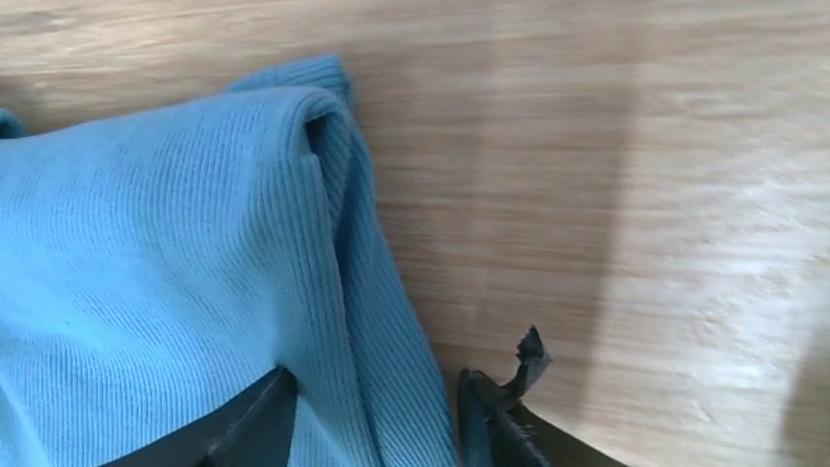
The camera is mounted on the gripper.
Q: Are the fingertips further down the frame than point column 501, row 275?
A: yes
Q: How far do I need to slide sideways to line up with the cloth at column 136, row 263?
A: 0.06 m left
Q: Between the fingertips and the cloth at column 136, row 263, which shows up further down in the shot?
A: the fingertips
